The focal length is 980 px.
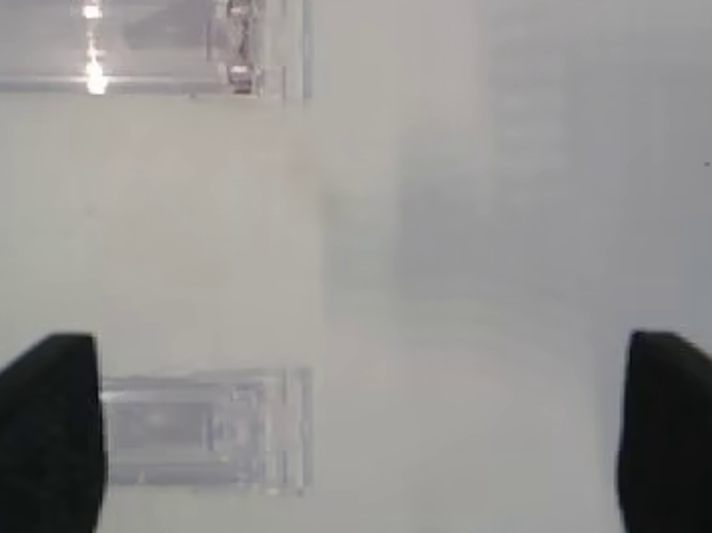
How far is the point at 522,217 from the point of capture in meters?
0.316

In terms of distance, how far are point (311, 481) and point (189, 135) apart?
12.0 centimetres

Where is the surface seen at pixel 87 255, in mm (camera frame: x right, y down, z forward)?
(-86, -4, 316)

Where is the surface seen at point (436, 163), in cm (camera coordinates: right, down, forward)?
(2.6, -3.3, 31.4)

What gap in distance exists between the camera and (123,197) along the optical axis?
0.314 meters

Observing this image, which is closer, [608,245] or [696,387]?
[696,387]

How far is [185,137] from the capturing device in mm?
311

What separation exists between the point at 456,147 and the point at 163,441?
5.32 inches

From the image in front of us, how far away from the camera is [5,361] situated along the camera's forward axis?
1.052 feet

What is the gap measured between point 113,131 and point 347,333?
100 millimetres

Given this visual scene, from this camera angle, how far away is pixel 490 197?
315 mm

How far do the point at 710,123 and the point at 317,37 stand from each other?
0.129 meters

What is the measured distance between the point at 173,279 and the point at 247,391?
0.144ft

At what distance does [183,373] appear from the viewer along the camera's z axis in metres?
0.322

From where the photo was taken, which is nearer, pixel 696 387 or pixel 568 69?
pixel 696 387

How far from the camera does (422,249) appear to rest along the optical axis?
0.318 m

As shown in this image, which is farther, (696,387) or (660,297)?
(660,297)

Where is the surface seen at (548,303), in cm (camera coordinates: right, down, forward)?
(6.3, 1.2, 32.1)

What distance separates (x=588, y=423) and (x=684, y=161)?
0.091 meters

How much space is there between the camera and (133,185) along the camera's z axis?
0.313 meters

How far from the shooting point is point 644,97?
311 millimetres
